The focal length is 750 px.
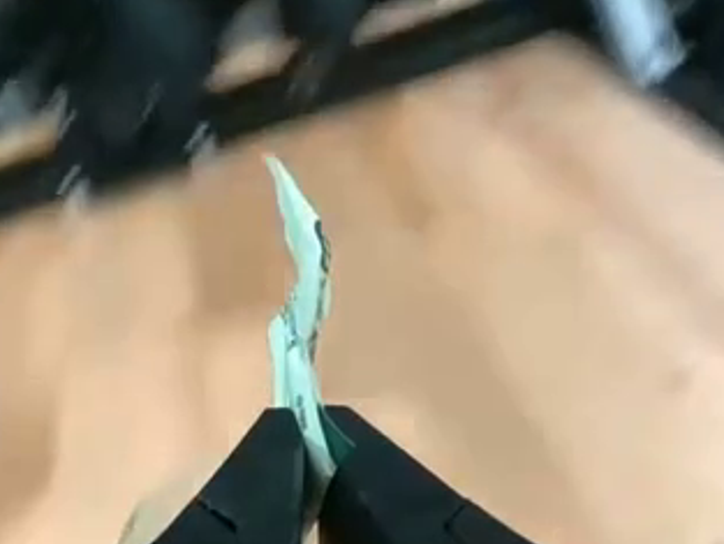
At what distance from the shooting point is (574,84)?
590mm

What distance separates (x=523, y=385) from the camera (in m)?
0.37

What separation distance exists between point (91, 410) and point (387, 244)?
20.6 centimetres

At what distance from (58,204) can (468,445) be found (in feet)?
1.33

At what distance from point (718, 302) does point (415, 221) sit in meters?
0.17

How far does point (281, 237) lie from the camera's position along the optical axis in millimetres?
501

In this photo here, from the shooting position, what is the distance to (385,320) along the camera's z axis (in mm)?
422

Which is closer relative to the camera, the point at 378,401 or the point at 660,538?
the point at 660,538

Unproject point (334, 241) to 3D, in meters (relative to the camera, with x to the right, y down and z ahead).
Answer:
(-0.020, -0.019, 0.488)

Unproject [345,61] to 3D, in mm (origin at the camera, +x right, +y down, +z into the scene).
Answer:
(-17, -176, 649)

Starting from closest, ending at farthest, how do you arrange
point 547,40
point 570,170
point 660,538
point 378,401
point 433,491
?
point 433,491
point 660,538
point 378,401
point 570,170
point 547,40

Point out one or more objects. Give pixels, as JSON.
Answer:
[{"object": "green Stevia packet", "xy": [294, 315]}]

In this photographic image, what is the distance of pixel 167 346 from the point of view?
0.43 m

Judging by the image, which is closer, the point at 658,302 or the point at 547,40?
the point at 658,302

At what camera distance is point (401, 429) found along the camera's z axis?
36.2 cm

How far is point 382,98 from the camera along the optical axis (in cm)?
62.7

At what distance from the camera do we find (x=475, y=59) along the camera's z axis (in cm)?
65.0

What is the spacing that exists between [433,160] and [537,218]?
10.1cm
